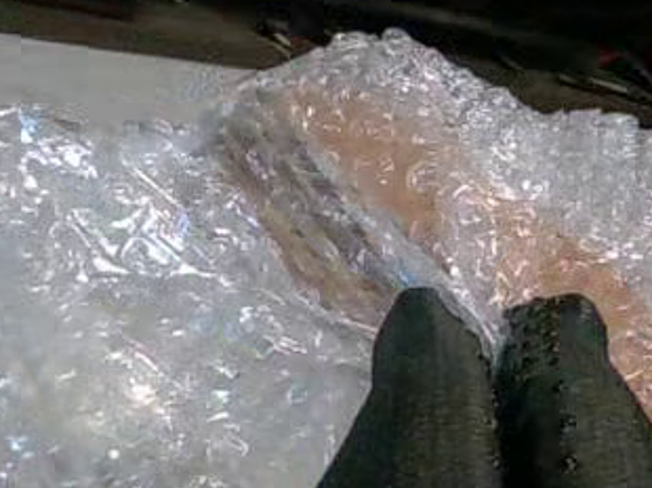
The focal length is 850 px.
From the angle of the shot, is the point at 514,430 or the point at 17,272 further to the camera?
the point at 17,272

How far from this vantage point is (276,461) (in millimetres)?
113

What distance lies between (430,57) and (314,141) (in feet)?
0.097

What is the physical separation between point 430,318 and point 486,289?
0.083 feet

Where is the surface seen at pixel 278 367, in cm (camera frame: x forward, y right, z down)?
(11.8, -0.6, 1.7)

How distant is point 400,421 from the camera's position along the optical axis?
0.068 metres

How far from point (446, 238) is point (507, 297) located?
0.013 meters

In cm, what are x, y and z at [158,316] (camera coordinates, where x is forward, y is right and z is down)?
(12.1, -2.3, 1.0)

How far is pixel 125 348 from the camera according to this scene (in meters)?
0.119

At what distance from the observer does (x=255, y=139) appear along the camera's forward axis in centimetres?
13.4

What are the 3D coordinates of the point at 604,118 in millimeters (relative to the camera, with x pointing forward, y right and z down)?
(144, 48, -22)

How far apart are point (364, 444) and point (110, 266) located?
0.064 meters

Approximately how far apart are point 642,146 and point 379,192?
0.164 ft

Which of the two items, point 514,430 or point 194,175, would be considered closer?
point 514,430

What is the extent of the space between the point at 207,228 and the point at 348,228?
0.070 feet

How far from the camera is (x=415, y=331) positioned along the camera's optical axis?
0.272ft

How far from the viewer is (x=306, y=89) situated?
0.449 feet

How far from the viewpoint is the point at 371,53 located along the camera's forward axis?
0.144 metres

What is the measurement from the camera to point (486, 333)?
0.099m

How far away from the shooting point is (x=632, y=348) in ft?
0.380
